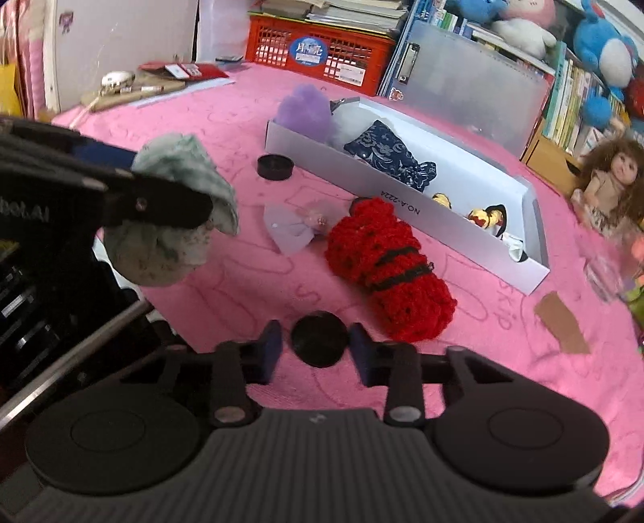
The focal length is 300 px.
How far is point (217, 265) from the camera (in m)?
0.188
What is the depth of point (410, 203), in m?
0.243
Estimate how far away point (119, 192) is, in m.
0.084
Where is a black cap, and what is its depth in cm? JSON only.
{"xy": [319, 339], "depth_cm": 14.4}
